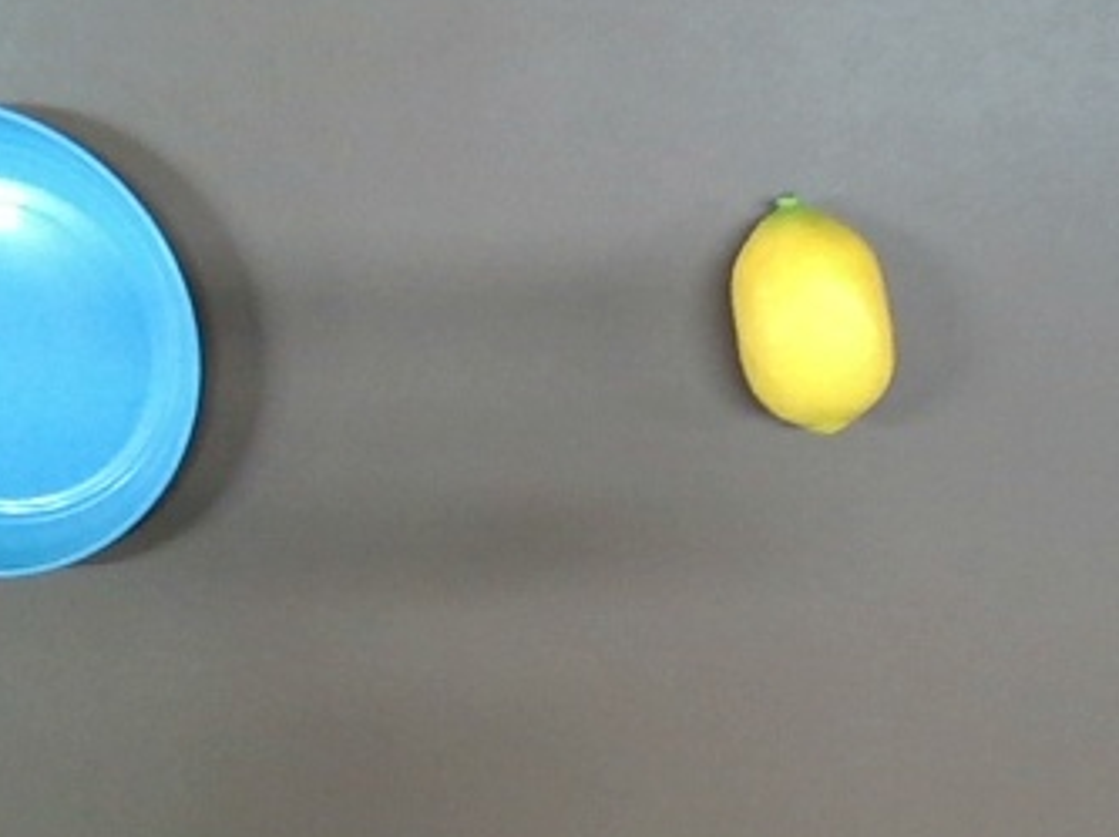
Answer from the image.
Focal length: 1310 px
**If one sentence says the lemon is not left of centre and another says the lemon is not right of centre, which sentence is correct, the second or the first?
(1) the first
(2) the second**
(1) the first

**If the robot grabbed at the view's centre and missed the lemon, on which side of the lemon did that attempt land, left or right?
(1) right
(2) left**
(2) left

